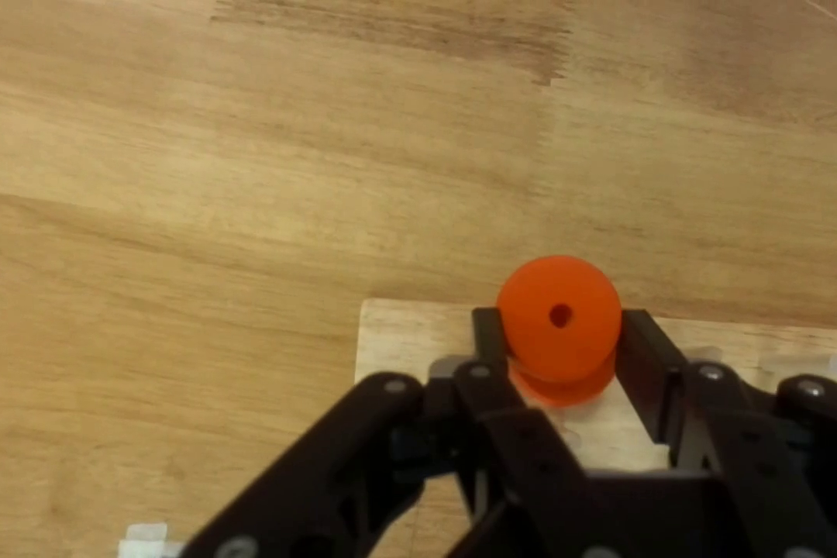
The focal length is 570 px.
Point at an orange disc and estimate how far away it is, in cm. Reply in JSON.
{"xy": [559, 307], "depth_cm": 16.3}
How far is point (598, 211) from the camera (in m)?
0.213
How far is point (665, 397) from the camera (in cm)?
13.3
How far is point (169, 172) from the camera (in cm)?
20.4
